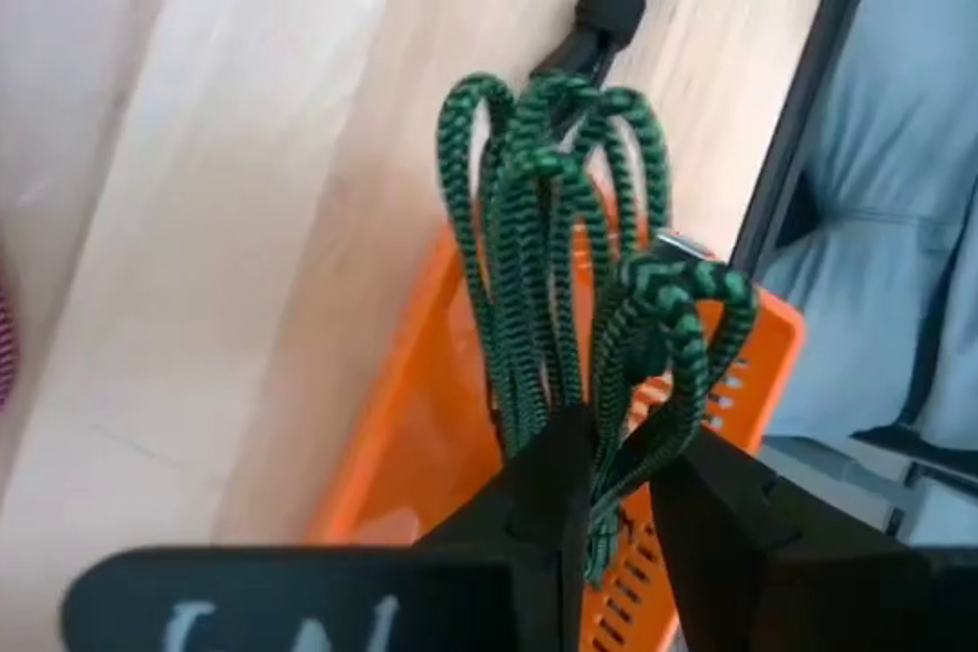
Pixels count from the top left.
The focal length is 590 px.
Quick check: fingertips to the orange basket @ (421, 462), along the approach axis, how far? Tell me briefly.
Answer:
The orange basket: 71 mm.
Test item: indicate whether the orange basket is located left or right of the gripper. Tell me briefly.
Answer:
The orange basket? left.
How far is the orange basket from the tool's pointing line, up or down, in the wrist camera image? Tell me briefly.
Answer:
Looks like 52 mm down.
